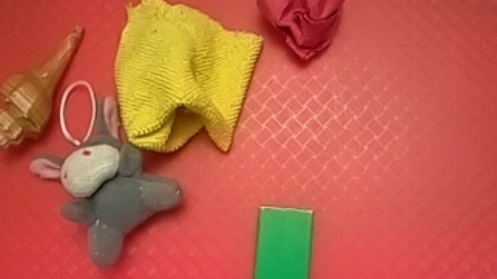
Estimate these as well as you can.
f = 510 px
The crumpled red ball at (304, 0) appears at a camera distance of 27.0 centimeters.
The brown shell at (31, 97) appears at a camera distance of 28.0 centimeters.
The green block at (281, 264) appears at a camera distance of 27.7 centimeters.
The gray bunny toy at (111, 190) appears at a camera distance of 26.6 centimeters.
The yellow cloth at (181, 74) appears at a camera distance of 25.6 centimeters.
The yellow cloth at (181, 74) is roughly 7.5 centimeters across.
